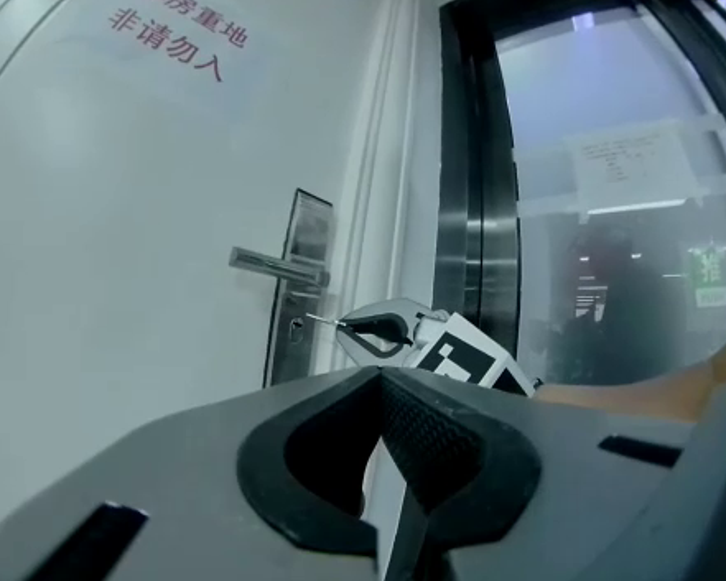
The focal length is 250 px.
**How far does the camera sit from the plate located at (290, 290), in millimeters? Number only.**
354

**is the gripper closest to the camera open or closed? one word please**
closed

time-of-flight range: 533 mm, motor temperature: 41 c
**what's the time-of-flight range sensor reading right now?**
533 mm

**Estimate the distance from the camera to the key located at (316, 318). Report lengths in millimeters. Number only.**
385

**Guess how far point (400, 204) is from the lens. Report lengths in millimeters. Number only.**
456

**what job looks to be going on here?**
a gripper is bringing a key up to the lock on a white door.

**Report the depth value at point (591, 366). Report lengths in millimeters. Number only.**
462

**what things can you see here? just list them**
doors, a door handle, a key, paper signs, two grippers, a black-and-white marker, an arm

